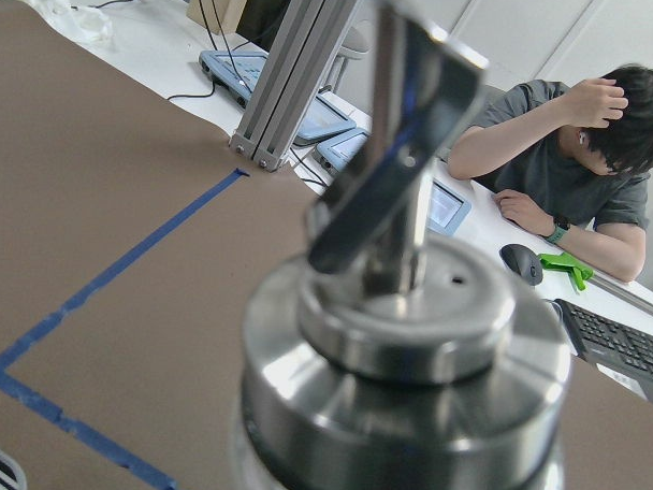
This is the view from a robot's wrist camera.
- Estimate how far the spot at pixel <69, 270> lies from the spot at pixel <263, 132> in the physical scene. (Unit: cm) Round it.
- They're about 28 cm apart.
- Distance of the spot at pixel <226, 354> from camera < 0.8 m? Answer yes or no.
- Yes
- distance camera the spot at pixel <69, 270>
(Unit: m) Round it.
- 0.37 m from the camera.
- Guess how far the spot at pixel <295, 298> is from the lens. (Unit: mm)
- 150 mm or so.
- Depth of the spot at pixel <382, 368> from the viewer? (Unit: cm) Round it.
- Roughly 13 cm from the viewpoint.
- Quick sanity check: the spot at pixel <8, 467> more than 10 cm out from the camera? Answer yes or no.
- Yes
